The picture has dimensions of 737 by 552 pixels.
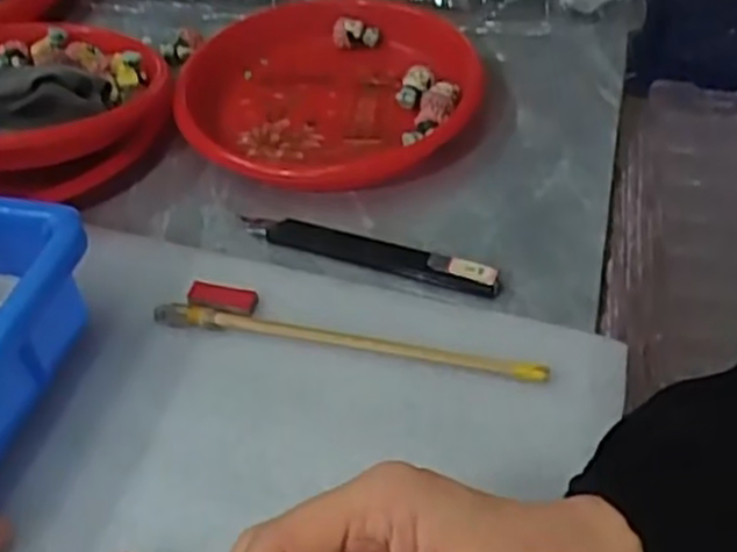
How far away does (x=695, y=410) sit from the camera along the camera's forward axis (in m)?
0.301

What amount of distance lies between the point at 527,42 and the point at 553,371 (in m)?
0.278

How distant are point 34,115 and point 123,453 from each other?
0.680 ft

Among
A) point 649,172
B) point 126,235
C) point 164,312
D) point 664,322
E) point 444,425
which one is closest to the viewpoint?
point 444,425

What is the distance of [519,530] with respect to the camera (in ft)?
0.836

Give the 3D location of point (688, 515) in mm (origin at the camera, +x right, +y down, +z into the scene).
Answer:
(100, 75, 271)

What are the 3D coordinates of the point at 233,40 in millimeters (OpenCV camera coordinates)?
(-89, -155, 563)

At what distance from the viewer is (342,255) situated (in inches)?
17.37

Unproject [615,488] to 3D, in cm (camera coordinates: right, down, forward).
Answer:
(7.9, 6.8, 27.9)

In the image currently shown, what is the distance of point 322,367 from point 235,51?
0.856ft

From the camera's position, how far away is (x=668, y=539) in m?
0.273

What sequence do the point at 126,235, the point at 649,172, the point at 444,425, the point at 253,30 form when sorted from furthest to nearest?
1. the point at 649,172
2. the point at 253,30
3. the point at 126,235
4. the point at 444,425

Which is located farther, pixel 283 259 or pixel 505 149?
pixel 505 149

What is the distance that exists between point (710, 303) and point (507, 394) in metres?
0.467

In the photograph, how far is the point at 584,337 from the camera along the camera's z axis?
1.286ft

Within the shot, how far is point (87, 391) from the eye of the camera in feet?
1.279

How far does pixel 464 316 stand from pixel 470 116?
136mm

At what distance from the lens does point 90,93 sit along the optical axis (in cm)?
46.9

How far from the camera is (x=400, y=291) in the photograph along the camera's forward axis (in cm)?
42.2

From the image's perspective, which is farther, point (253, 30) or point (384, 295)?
point (253, 30)

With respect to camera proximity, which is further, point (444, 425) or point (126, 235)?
point (126, 235)

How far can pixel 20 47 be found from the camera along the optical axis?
55.6 cm

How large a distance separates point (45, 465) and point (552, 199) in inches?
11.10
